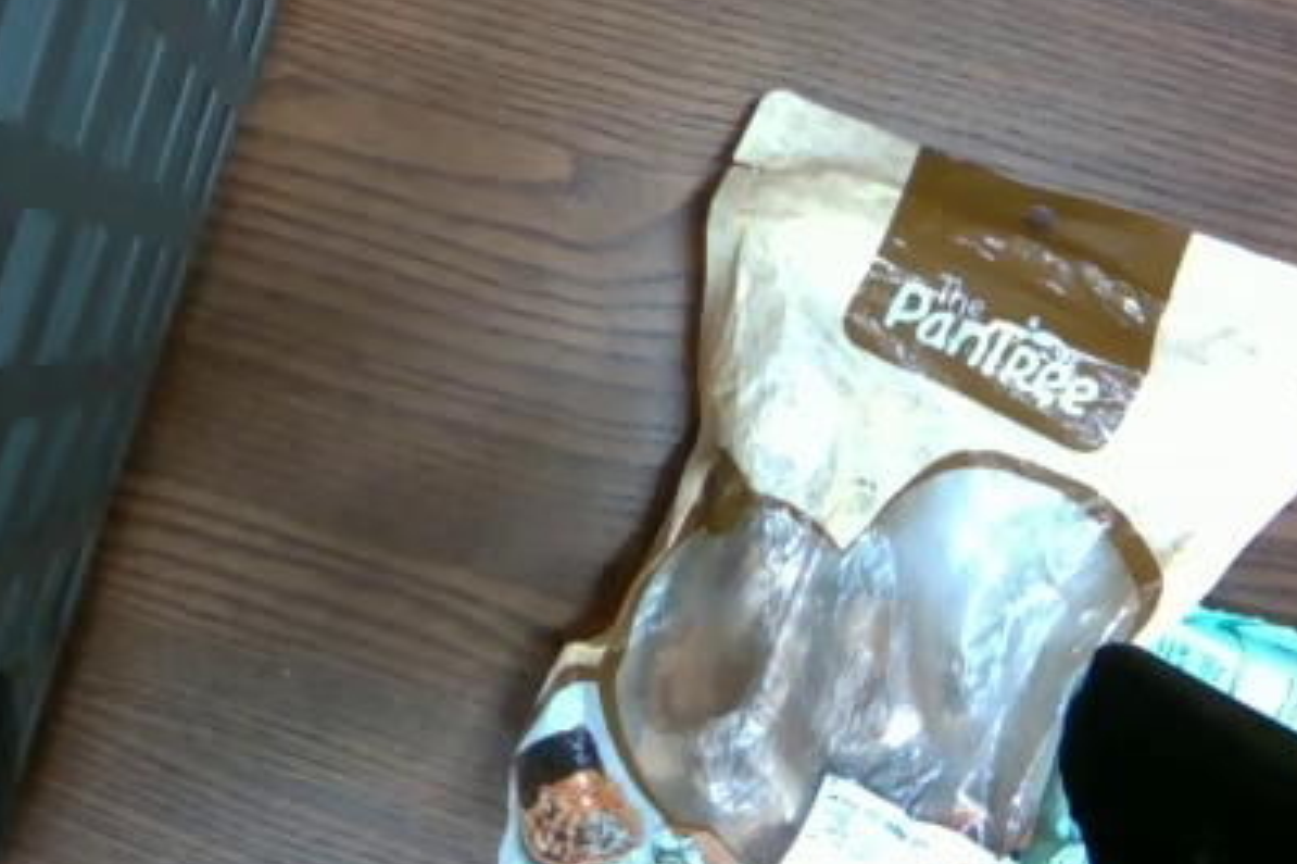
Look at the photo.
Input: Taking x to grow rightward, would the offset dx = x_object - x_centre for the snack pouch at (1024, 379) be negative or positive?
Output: positive
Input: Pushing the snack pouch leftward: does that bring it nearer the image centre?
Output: yes
